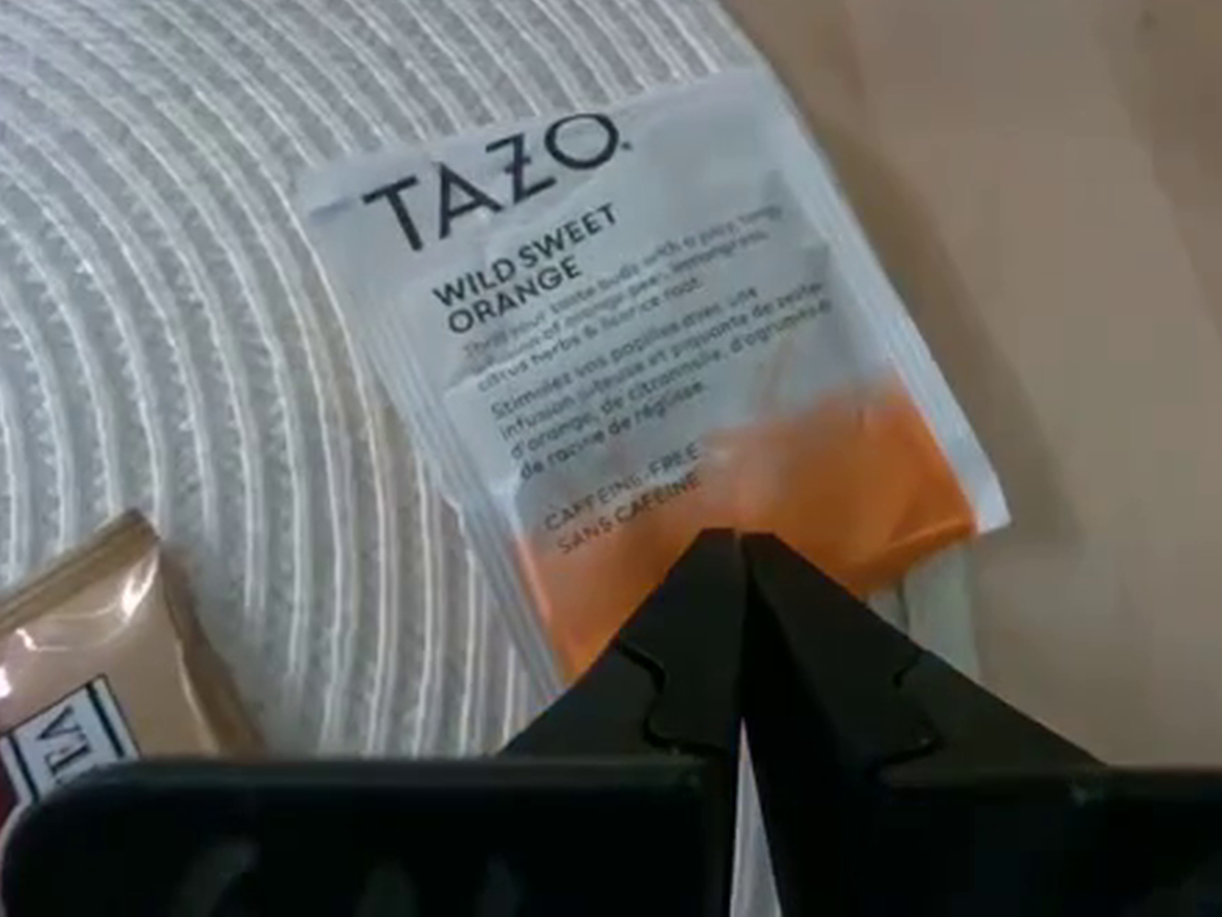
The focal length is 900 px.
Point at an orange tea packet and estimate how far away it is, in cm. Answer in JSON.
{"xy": [640, 365], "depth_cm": 11.6}
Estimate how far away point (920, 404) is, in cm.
11.9
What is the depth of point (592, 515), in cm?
11.0
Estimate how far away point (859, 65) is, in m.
0.142
